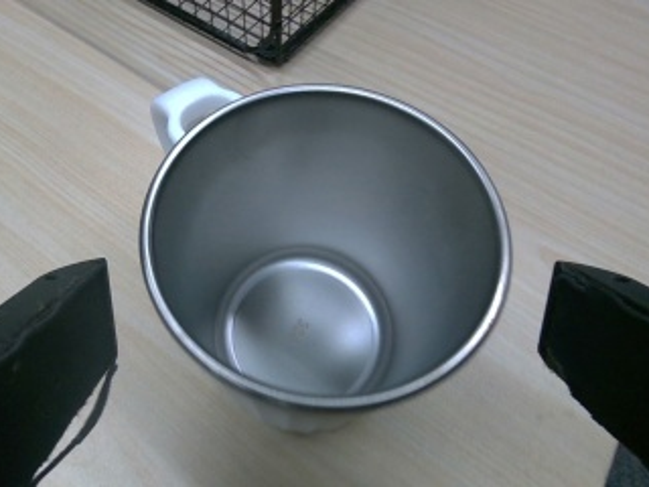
Tell me if point (136, 331) is beyond 80 mm from the camera.
Yep.
What's the camera depth reading for point (428, 441)? Answer in mm.
Point (428, 441) sits about 181 mm away.
What distance is point (29, 138) from the camera at? Answer in mm.
About 228 mm.
What's the depth of point (514, 33) in this frame? Answer in mm.
Estimated at 303 mm.
the camera and point (398, 65) more than 500 mm apart?
Nope.
